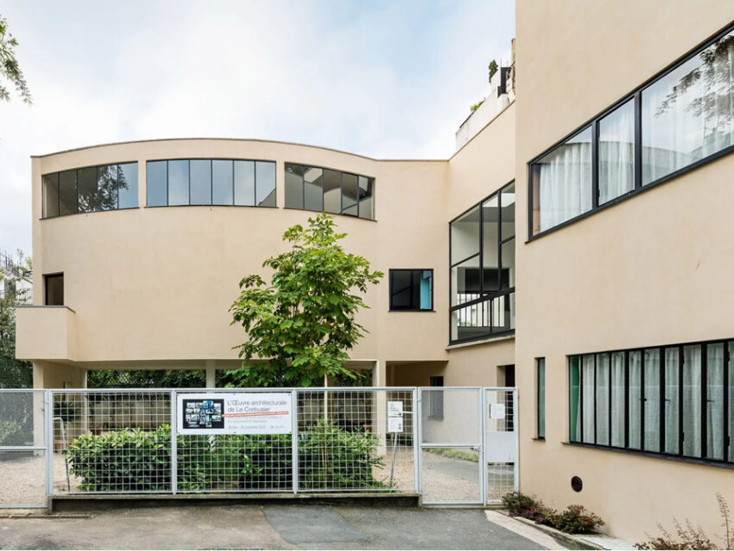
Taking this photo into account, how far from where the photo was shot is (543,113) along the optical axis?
11317 mm

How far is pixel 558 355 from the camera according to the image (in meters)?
10.7

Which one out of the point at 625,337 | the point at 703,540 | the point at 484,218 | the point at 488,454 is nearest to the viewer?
the point at 703,540

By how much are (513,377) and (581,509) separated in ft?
24.8

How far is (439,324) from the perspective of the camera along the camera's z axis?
2086 cm

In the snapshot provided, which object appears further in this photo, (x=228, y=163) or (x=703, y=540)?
(x=228, y=163)

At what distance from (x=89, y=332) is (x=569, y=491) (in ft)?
45.8

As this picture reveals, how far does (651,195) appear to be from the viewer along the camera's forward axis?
8474mm

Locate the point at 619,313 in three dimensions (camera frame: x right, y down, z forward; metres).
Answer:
(3.17, 0.48, 9.09)

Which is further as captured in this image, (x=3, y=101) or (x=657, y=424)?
(x=3, y=101)

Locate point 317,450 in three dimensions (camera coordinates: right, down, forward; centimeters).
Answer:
(-75, 263, 1075)

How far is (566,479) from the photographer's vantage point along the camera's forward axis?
10249 millimetres

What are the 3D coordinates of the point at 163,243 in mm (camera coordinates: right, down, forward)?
(-5540, -877, 19291)

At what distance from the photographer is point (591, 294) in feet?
32.1

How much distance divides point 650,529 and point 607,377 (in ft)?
6.58

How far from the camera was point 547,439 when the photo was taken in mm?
10799

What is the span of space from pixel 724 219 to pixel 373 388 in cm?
524

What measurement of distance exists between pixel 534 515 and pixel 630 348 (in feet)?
9.79

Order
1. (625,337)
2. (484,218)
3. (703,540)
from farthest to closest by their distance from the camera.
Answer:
(484,218)
(625,337)
(703,540)

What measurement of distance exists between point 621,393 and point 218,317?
41.0ft

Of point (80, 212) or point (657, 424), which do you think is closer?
point (657, 424)

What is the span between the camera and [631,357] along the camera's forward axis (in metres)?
8.97

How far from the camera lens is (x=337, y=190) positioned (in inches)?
815
